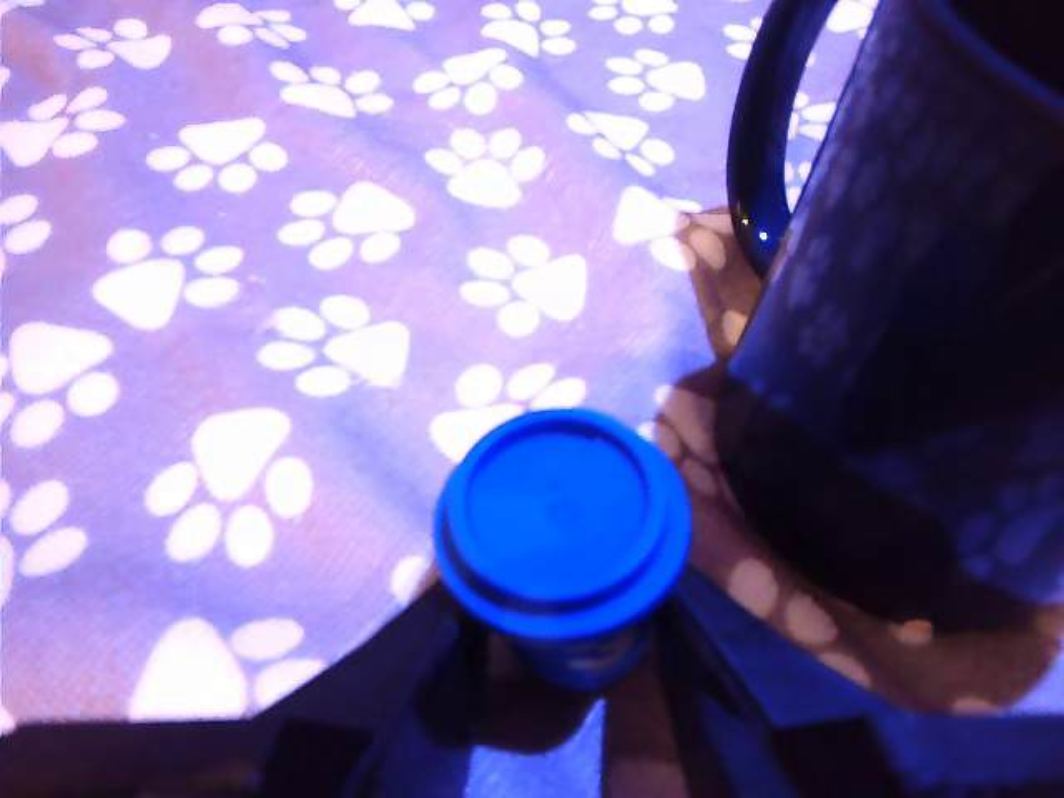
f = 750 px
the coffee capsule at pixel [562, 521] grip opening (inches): 1.2
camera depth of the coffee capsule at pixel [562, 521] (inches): 3.8
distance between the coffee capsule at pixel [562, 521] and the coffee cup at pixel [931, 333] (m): 0.054
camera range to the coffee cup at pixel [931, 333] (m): 0.098
